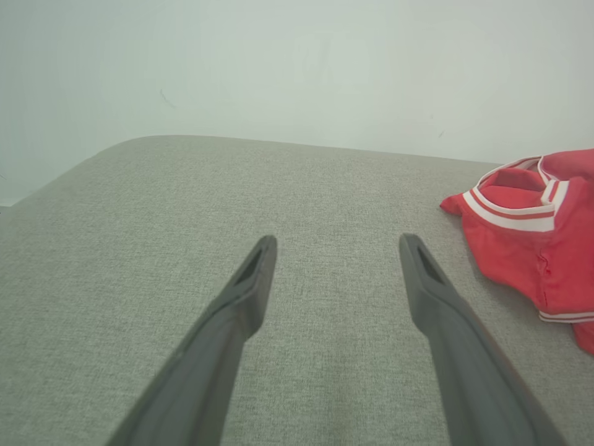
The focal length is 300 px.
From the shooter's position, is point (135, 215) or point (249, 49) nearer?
point (135, 215)

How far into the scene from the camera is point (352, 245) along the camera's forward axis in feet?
0.854

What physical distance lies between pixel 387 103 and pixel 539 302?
1.717 ft

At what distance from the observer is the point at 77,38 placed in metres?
0.622

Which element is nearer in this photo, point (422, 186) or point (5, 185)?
point (422, 186)

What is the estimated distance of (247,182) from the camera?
0.353 m

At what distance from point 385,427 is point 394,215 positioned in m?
0.192

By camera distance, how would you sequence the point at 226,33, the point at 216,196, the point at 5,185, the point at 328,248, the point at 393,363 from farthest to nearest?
1. the point at 5,185
2. the point at 226,33
3. the point at 216,196
4. the point at 328,248
5. the point at 393,363

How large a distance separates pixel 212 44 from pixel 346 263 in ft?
1.818

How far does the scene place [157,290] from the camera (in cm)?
22.8

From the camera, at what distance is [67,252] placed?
263 millimetres

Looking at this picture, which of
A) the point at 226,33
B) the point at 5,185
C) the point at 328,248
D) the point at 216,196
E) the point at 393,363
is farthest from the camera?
the point at 5,185

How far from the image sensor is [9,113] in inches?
28.24

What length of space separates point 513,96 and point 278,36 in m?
0.487

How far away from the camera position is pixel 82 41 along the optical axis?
0.624 metres

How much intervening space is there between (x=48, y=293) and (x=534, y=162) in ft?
1.459

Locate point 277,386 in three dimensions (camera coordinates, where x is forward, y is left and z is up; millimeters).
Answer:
(174, 11, -97)

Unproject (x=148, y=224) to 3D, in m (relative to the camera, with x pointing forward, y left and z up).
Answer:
(0.289, 0.134, -0.002)

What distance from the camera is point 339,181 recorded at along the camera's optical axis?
14.08 inches

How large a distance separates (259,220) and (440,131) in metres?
0.518

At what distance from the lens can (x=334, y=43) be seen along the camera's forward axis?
570 mm

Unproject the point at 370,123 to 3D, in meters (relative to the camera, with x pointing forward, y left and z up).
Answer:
(0.633, -0.159, 0.213)

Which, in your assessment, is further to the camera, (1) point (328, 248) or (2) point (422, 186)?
(2) point (422, 186)
